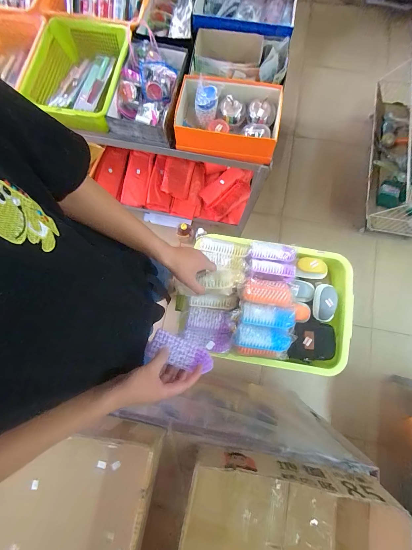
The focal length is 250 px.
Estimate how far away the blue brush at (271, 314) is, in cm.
66.1
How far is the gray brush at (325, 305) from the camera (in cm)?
75.9
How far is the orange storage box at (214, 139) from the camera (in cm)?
83.8
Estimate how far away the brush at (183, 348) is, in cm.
51.6
